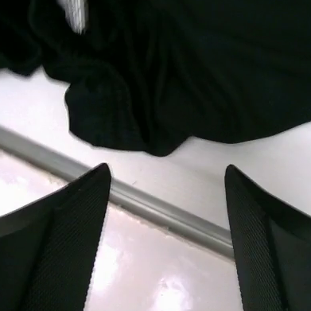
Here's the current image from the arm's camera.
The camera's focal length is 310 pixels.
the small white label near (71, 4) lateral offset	Left 9.0 cm
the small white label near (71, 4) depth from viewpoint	27.0 cm
